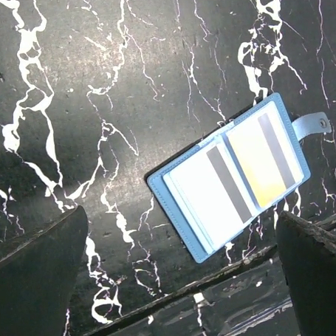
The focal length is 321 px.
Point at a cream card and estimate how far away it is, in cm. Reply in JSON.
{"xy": [209, 193], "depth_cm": 29.8}
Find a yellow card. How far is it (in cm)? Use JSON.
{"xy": [266, 159], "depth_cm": 31.8}
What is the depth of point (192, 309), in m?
0.333
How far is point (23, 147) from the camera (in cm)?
24.3
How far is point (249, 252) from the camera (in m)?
0.347
